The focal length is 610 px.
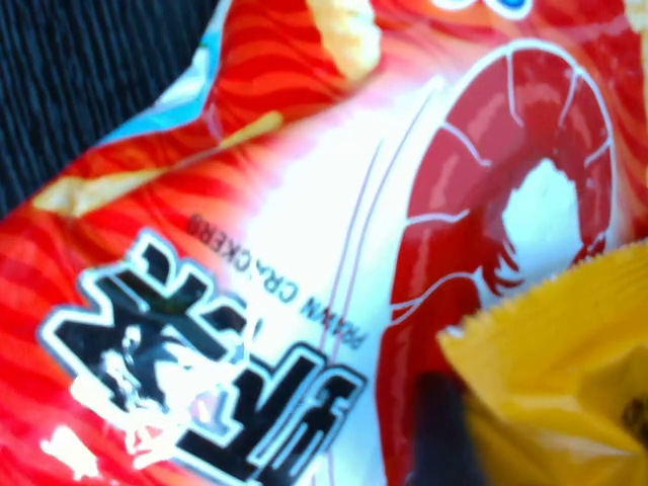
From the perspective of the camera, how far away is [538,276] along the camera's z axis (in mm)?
127

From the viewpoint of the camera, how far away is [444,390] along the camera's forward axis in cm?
10.6

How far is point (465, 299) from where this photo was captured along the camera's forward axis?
0.118 meters

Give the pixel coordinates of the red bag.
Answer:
(305,254)

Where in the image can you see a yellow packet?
(567, 385)
